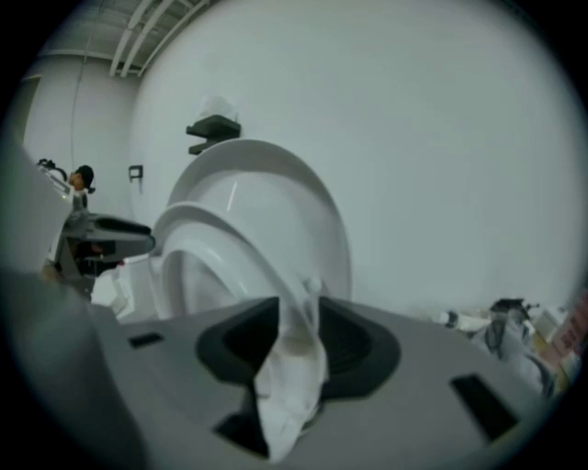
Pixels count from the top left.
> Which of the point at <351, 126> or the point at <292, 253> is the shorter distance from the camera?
The point at <292, 253>
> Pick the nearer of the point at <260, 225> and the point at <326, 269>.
The point at <326, 269>
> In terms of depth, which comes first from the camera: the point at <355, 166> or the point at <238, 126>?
The point at <355, 166>
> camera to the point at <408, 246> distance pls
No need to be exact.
28 cm
